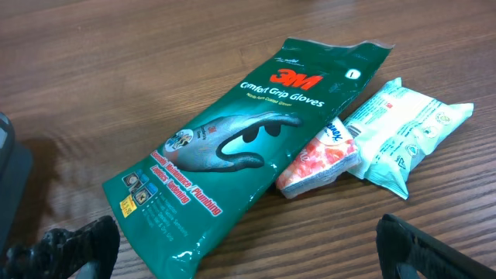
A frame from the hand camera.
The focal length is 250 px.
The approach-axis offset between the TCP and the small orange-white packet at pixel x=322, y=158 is 10 cm.
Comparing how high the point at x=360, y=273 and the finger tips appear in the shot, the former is lower.
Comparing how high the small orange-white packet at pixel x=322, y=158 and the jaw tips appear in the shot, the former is higher.
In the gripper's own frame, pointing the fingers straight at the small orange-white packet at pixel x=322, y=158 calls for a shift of 6 cm to the right and 3 cm down.
